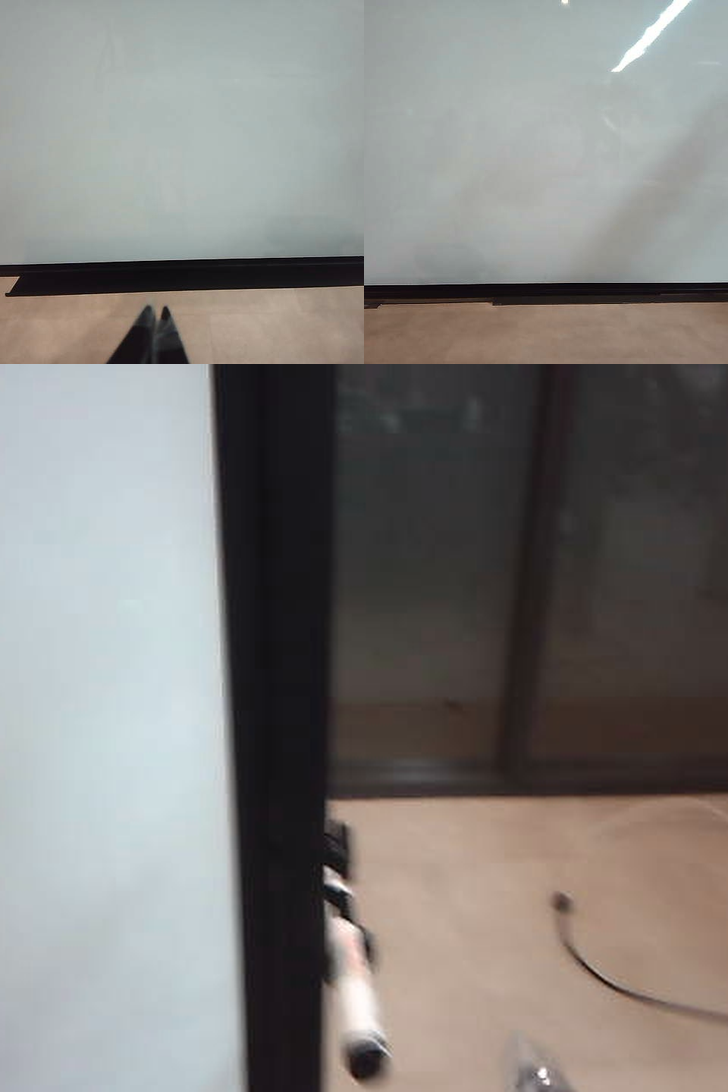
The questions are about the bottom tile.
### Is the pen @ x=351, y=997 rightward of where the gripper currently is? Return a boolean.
true

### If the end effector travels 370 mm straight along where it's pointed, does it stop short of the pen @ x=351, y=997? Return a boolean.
false

